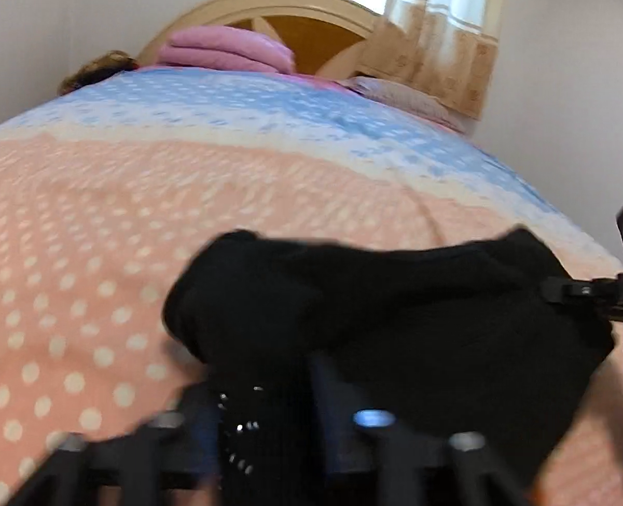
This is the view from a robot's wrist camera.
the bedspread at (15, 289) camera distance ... 110 mm
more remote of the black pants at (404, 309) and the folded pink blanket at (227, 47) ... The folded pink blanket
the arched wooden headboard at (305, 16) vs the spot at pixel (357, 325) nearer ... The spot at pixel (357, 325)
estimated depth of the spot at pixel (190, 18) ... 1303 mm
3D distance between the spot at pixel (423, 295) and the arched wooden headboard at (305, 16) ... 1798 mm
